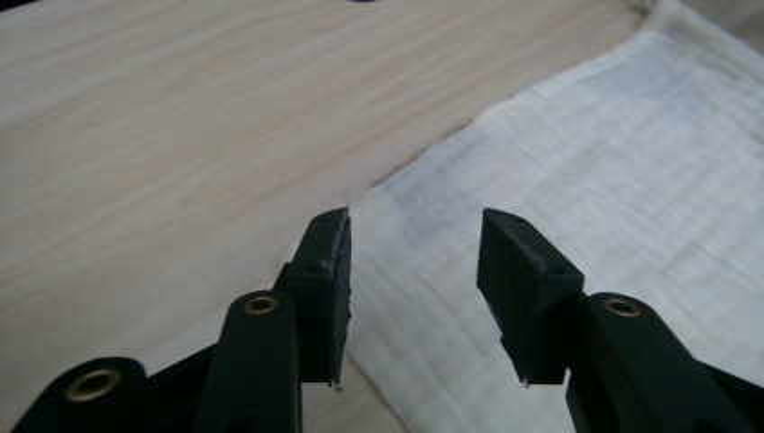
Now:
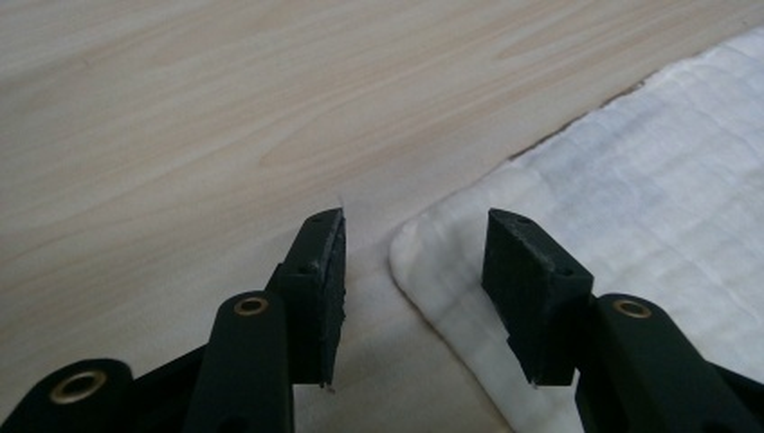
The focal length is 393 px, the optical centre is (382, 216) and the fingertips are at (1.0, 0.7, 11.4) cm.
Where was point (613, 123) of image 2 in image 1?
[448, 153]
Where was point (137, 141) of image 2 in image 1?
[78, 193]
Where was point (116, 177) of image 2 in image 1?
[62, 224]
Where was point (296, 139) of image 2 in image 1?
[211, 182]
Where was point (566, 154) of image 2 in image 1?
[413, 179]
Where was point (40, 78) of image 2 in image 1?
out of view
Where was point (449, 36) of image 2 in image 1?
[331, 90]
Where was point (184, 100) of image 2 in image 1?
[116, 155]
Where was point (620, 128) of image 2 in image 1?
[453, 157]
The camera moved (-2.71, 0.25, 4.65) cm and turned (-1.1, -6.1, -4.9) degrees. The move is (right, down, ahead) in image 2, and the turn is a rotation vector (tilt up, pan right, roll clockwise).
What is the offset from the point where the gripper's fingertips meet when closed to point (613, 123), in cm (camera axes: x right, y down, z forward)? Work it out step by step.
Match in image 1: (448, 153)
Lens distortion: small
With the camera's turn undone = (448, 153) rotated by (1.1, 6.1, 4.9) degrees = (498, 151)
Disparity in x = 498 - 613 = -115 px
Pixels from centre = 498 - 382 = 116 px
Depth = (focal length * move right - pixels from centre * move ahead) / disparity = (393 * (-2.71) - 116 * 4.65) / (-115) = (-1065.03 - 539.4) / (-115) = -1604.43 / (-115) = 14.0 cm
Right of the camera = (x - centre x) * depth / focal length = (613 - 382) * 14.0 / 393 = 8.2 cm
Down from the camera = (y - centre y) * depth / focal length = (123 - 216) * 14.0 / 393 = -3.3 cm
From the fingertips = (right, down, depth) - fingertips = (8.2, -3.3, 14.0) - (1.0, 0.7, 11.4) = (7.2, -4.0, 2.6) cm
Between the fingers? no
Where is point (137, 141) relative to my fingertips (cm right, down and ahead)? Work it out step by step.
Match in image 1: (78, 193)
Lens distortion: small
With the camera's turn undone = (78, 193) rotated by (1.1, 6.1, 4.9) degrees = (143, 165)
Disparity in y = 165 - 141 = 24 px
Pixels from centre = 165 - 216 = -51 px
Depth = (focal length * move down - pixels from centre * move ahead) / disparity = (393 * 0.25 - (-51) * 4.65) / 24 = (98.25 - (-237.15)) / 24 = 335.4 / 24 = 14.0 cm
Right of the camera = (x - centre x) * depth / focal length = (137 - 382) * 14.0 / 393 = -8.7 cm
Down from the camera = (y - centre y) * depth / focal length = (141 - 216) * 14.0 / 393 = -2.7 cm
From the fingertips = (right, down, depth) - fingertips = (-8.7, -2.7, 14.0) - (1.0, 0.7, 11.4) = (-9.7, -3.4, 2.6) cm
Between the fingers? no
